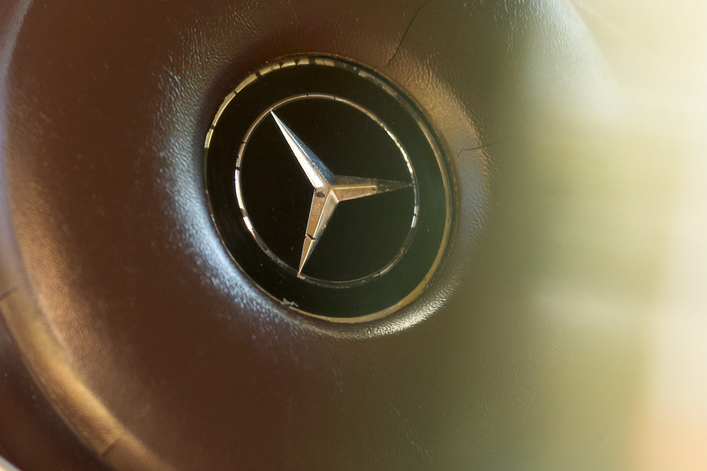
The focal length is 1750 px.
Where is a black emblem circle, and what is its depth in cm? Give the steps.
Location: (329, 187)
Edge pixels: (255, 74), (403, 304)
Size in the image = √((403 − 255)² + (304 − 74)²) = 274 px
Actual size ≈ 5.6 cm
Distance = focal length × actual size / size in the image = 1750 × 5.6 / 274 = 35.8 cm
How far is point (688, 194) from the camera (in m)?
0.386
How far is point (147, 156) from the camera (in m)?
0.341
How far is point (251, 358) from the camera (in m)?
0.338
